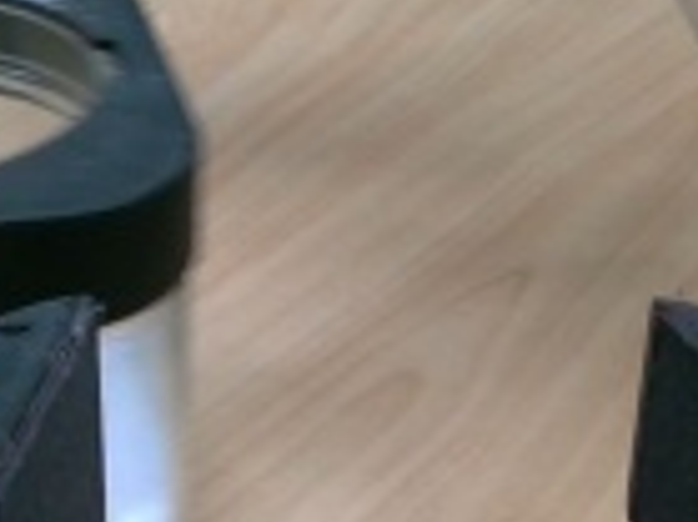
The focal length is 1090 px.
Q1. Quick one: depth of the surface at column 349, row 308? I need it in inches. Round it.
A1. The camera is 9 inches from the surface at column 349, row 308.

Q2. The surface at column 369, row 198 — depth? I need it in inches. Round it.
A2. Somewhere near 11 inches.

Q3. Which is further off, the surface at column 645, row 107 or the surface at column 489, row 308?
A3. The surface at column 645, row 107 is farther.

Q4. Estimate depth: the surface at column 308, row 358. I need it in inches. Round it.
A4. Roughly 9 inches from the viewpoint.

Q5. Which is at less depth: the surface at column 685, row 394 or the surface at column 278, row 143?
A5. the surface at column 685, row 394

